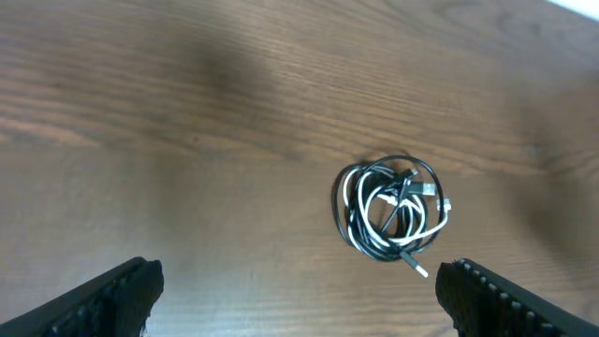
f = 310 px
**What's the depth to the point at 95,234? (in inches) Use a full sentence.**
The depth of the point at 95,234 is 9.5 inches.

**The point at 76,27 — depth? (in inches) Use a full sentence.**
The distance between the lens and the point at 76,27 is 10.4 inches.

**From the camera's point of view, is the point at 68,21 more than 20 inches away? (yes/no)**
No.

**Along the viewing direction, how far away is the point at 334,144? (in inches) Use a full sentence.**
Seen from the camera, the point at 334,144 lies at a depth of 13.2 inches.

